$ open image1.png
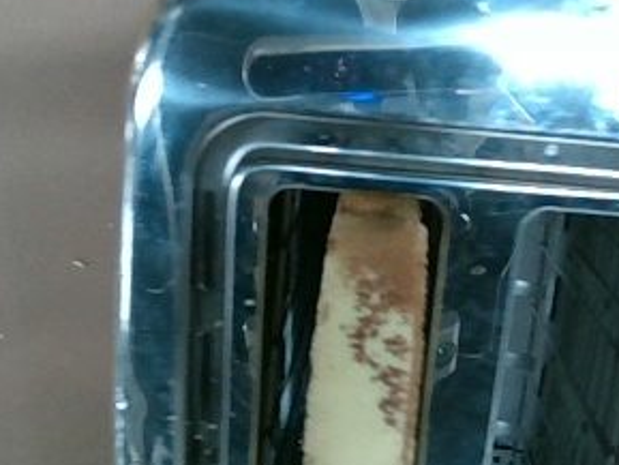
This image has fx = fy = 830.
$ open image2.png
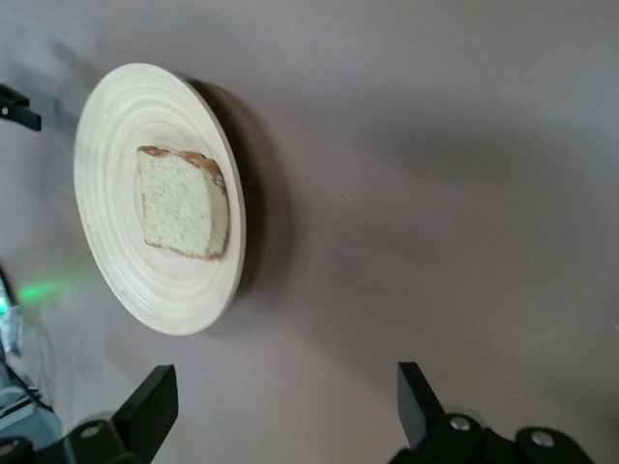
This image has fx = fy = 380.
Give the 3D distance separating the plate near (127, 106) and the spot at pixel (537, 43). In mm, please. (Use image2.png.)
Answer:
398
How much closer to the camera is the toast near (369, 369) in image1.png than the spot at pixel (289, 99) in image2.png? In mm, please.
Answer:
187
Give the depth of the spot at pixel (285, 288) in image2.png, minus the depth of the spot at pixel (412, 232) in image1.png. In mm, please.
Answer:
221
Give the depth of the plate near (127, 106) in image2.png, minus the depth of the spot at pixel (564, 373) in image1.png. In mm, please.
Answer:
149
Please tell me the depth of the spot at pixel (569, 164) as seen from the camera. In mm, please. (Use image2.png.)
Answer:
231
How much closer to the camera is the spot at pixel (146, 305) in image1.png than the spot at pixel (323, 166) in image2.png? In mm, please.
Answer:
153
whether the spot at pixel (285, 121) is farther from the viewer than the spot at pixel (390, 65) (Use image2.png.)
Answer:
yes
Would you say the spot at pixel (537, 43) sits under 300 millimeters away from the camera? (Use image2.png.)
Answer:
yes
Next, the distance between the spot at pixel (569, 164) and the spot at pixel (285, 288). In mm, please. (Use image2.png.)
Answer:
260
